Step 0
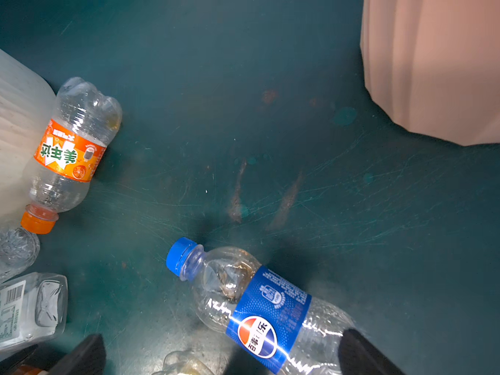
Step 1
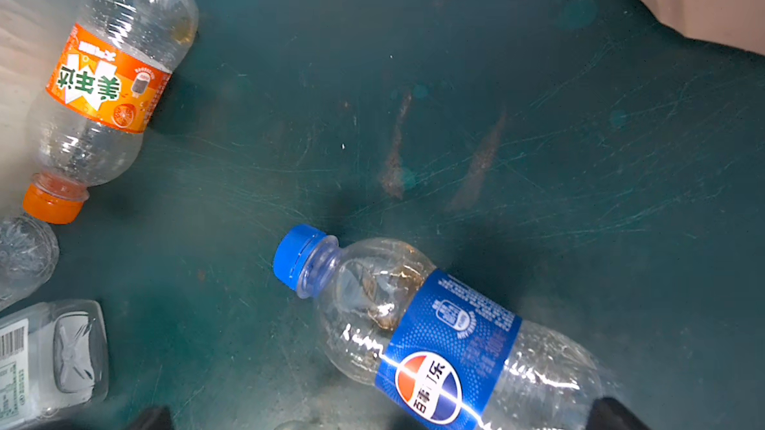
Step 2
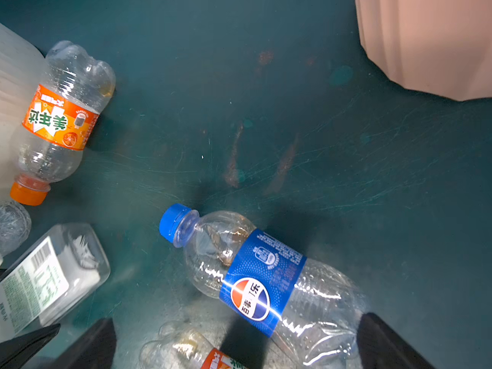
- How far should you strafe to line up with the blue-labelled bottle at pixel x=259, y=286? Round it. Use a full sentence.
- Compared with the fingertips, the blue-labelled bottle at pixel x=259, y=286 sits off to the side by 0.02 m to the right.
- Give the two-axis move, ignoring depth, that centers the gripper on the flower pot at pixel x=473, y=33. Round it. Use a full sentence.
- Aligning the claw with the flower pot at pixel x=473, y=33 in the gripper's frame takes 0.11 m to the right and 0.09 m up.
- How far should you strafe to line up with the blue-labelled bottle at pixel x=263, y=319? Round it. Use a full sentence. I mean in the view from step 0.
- I need to move sideways to line up with the blue-labelled bottle at pixel x=263, y=319, and the move is 0.03 m to the right.
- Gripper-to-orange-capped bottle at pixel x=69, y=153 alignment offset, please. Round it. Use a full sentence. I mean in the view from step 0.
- The end effector points straight at the orange-capped bottle at pixel x=69, y=153 after shifting 0.14 m to the left and 0.02 m up.
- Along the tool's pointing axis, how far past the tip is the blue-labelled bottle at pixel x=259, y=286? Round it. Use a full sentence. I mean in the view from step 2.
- Along where the gripper points, the separation between its tips and the blue-labelled bottle at pixel x=259, y=286 is 0.06 m.
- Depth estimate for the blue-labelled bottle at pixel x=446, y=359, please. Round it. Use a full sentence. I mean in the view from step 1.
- The blue-labelled bottle at pixel x=446, y=359 is at a depth of 0.17 m.
